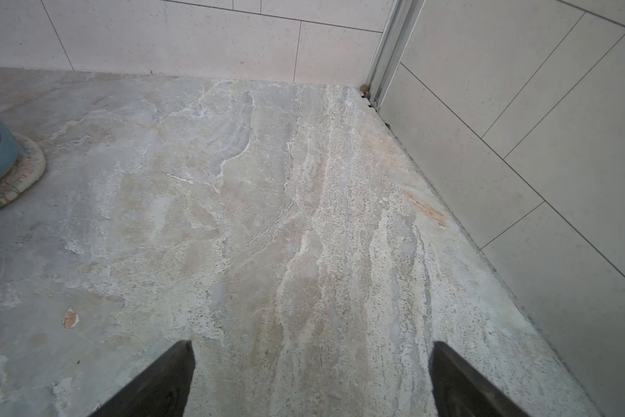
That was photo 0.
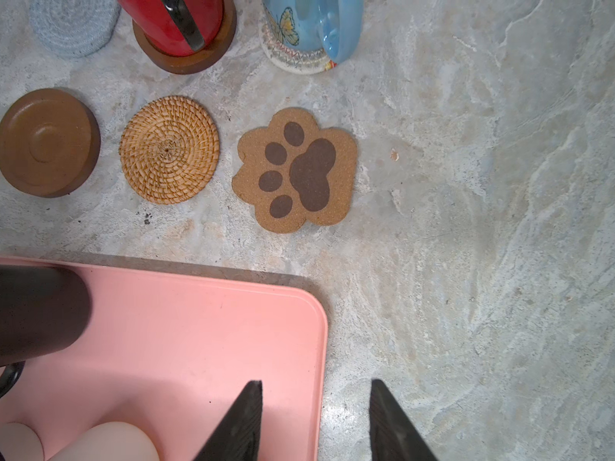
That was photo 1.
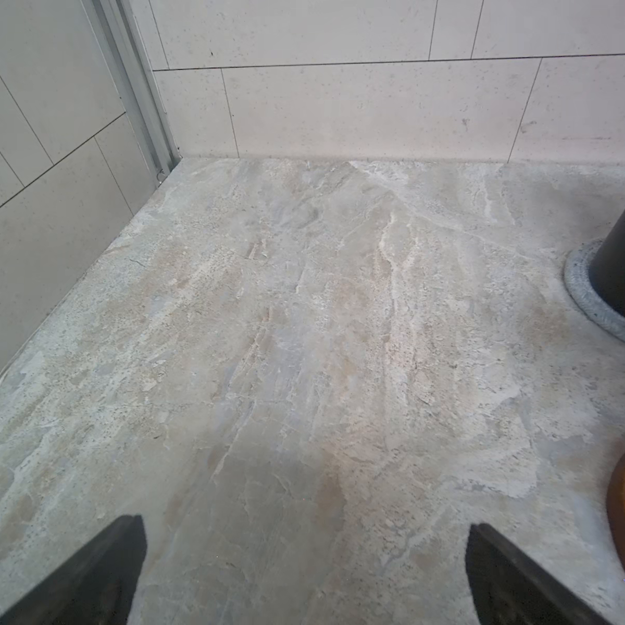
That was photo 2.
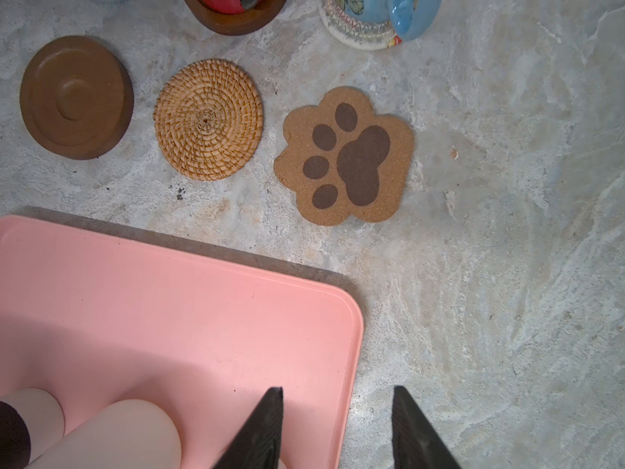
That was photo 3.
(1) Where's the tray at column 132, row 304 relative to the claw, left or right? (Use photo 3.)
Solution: left
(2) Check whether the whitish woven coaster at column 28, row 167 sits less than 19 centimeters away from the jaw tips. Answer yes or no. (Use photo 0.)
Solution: no
